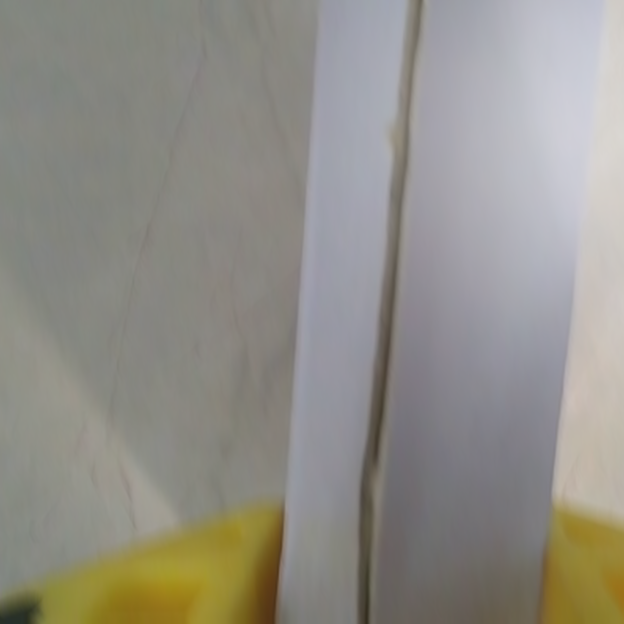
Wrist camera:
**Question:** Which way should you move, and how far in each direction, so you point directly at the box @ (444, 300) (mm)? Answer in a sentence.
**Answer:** Lining the jaws up with the box @ (444, 300) requires a translation of 4 millimeters to the right and 43 millimeters up.

